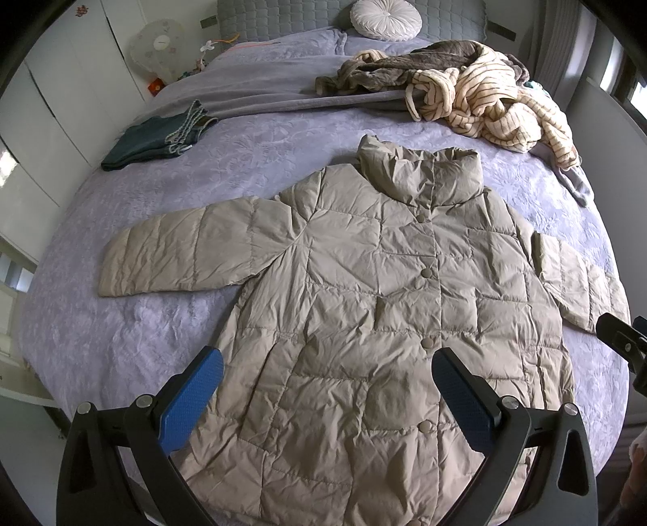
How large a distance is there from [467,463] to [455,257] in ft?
0.949

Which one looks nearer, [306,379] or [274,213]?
[306,379]

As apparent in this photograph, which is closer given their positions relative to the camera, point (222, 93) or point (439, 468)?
point (439, 468)

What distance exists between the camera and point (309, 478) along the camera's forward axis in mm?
214

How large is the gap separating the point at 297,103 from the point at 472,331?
63.9 cm

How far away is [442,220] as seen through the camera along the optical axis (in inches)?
14.62

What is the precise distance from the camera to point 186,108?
61.4cm

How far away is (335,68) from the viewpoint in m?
0.659

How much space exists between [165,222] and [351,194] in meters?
0.339

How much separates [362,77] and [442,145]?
25.0cm

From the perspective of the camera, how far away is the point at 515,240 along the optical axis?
32.9 centimetres

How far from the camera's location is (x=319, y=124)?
0.526m

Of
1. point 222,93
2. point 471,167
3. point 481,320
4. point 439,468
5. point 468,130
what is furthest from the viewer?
point 222,93

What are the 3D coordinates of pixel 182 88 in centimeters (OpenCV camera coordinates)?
(-62.9, -82.2, 73.2)

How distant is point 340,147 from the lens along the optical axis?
18.64 inches

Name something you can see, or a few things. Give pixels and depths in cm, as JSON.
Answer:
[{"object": "lavender bed", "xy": [141, 324], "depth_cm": 32.9}]

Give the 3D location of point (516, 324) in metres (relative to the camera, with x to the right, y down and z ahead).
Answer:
(0.267, 0.069, 0.269)

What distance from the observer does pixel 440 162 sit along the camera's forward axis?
1.216 feet
